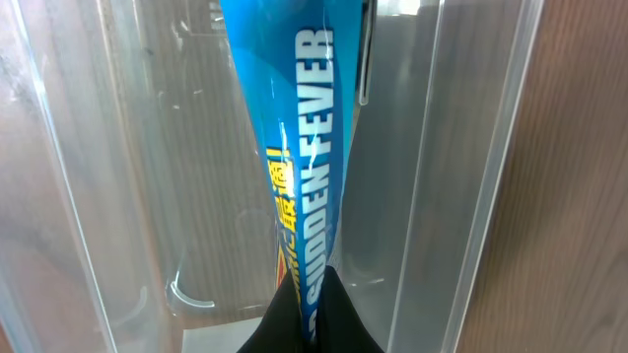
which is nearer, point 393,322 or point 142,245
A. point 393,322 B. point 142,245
B.
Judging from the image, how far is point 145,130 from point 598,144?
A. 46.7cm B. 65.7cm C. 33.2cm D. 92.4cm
C.
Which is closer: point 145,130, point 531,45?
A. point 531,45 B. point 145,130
B.
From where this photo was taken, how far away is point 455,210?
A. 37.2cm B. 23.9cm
B.
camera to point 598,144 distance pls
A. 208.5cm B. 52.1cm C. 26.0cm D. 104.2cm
C.
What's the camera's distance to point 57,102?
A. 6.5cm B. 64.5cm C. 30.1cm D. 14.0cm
D.
